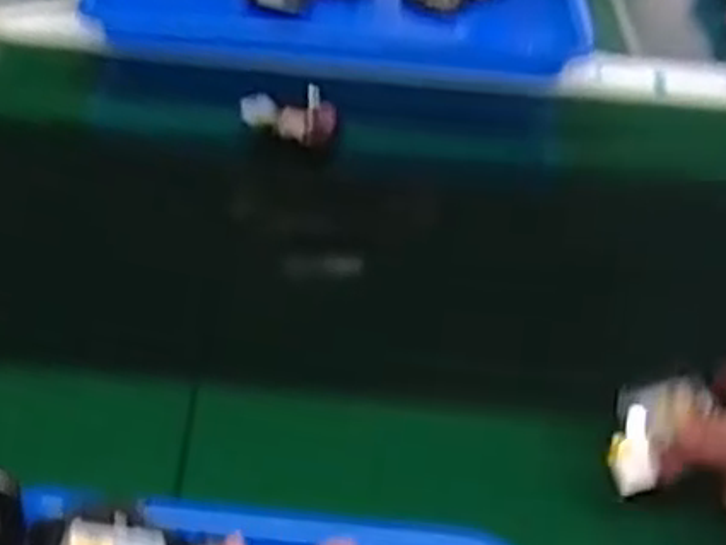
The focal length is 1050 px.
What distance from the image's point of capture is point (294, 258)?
42.66 inches

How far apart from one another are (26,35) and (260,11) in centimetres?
16.0

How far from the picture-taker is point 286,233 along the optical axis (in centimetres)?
107.2

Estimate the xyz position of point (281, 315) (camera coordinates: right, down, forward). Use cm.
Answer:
(-8.8, 4.6, 111.5)

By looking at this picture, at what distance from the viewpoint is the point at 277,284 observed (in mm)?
1105

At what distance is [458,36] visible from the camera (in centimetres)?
72.8

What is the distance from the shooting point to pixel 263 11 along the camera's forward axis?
725mm

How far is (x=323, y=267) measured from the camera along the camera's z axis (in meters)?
1.075

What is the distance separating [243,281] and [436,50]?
465mm

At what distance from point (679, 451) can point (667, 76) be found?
364 mm

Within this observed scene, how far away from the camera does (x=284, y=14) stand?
727 mm

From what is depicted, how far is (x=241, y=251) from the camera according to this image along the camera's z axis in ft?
3.627

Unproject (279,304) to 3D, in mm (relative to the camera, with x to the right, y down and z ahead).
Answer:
(-90, 35, 1116)

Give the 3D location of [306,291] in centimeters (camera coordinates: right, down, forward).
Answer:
(-6.0, 2.0, 109.3)

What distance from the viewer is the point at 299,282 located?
1091mm

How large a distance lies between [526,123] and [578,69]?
4.9cm

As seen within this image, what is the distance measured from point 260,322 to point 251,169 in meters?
0.178
